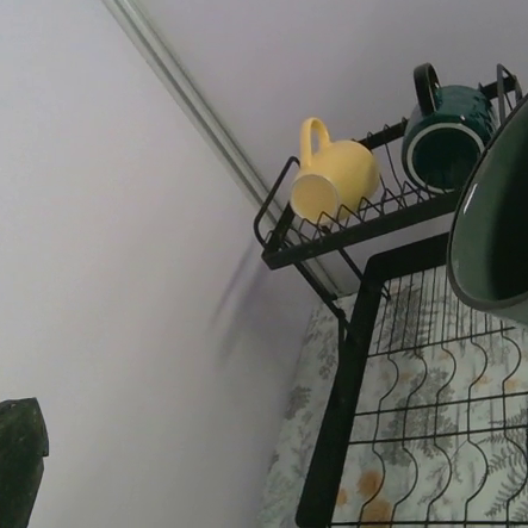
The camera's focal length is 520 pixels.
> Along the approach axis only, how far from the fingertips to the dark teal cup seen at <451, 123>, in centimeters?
Approximately 38.7 centimeters.
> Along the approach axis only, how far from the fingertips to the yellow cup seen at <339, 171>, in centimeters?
Approximately 43.5 centimeters.
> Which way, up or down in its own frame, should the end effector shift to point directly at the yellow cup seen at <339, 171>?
The gripper should go down.
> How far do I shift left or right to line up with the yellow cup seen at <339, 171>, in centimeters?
Something like 6.0 centimeters right.
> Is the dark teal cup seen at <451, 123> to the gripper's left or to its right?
That's right.
